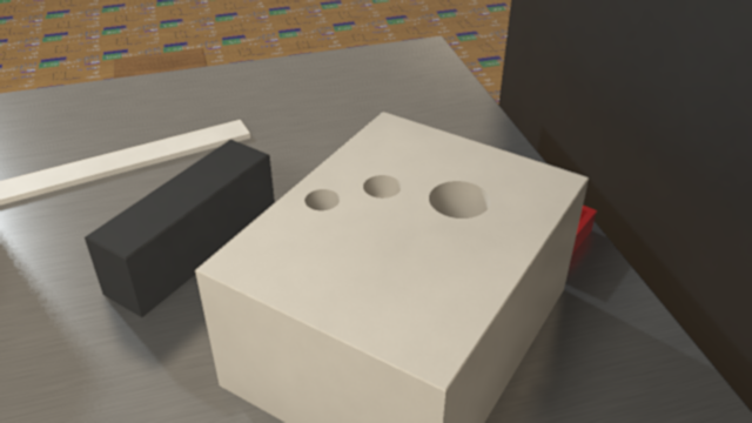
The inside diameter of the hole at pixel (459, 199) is 1 inch.
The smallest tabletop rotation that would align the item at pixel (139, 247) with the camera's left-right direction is 57°.
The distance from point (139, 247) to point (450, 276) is 6 inches.
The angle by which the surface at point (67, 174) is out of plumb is 89°.
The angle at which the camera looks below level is 39°.
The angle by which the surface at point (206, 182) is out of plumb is 90°.
